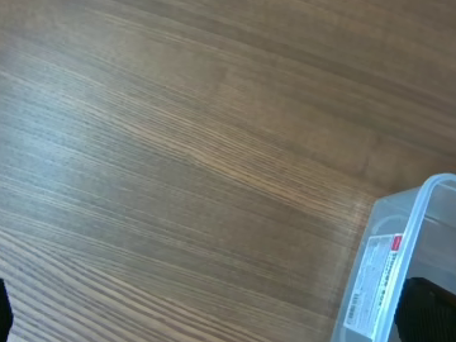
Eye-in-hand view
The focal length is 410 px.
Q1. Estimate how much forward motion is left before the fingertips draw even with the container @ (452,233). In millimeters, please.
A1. ~253 mm.

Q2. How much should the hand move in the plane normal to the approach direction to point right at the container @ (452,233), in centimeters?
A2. 24 cm to the right, 17 cm down.

